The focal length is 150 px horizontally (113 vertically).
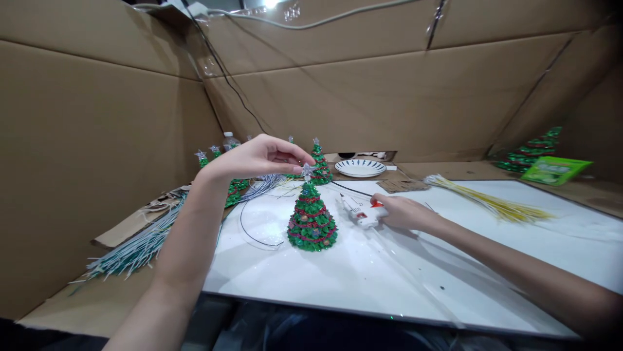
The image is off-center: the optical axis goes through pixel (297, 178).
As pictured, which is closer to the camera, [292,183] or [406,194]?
[406,194]

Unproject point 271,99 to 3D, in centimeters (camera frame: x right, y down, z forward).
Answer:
(-9.9, -39.2, 57.4)

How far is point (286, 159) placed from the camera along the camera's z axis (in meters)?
0.230

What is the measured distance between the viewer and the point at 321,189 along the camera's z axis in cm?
49.7

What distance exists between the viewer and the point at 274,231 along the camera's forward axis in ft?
1.105

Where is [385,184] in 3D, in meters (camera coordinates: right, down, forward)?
(0.276, 0.024, 0.482)

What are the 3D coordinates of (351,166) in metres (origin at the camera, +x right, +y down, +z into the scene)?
(0.214, -0.062, 0.611)

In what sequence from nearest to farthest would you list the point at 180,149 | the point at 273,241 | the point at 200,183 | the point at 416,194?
the point at 200,183, the point at 273,241, the point at 416,194, the point at 180,149

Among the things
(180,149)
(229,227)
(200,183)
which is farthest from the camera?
(180,149)

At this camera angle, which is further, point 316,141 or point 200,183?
point 316,141

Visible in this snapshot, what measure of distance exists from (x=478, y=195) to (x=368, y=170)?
0.928 ft

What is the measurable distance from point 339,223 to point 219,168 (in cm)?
29.6

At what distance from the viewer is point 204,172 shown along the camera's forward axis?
17.5 centimetres

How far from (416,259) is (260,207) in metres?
0.356

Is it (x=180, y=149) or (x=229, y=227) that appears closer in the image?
(x=229, y=227)

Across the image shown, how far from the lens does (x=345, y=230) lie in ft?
1.060

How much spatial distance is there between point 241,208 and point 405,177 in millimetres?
537

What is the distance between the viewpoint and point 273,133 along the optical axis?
2.091ft

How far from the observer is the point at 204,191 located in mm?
180

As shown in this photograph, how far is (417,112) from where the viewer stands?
55.6 centimetres

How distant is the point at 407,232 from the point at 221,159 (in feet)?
1.220

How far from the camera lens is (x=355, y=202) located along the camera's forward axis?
356 mm

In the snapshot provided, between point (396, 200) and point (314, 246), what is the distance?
193 millimetres
